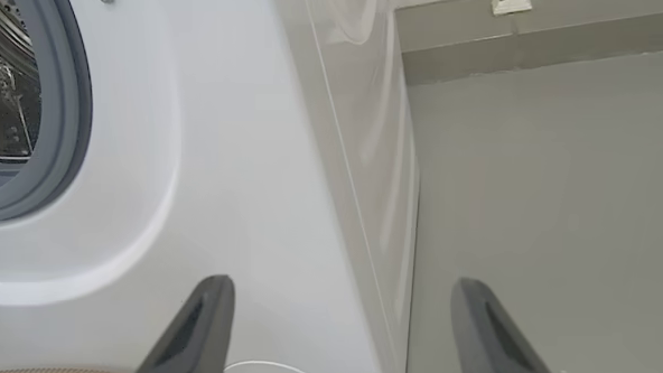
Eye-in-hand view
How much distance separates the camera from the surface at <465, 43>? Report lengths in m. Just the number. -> 1.03
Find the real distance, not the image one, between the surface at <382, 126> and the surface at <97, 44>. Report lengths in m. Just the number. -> 0.27
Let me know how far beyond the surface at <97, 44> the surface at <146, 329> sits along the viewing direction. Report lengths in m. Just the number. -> 0.14
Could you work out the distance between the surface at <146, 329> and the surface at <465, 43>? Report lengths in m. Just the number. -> 0.79
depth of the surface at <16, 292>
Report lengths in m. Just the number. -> 0.48
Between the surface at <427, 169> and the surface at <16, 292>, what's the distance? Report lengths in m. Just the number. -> 0.57
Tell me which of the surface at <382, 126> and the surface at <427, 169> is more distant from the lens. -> surface at <427, 169>
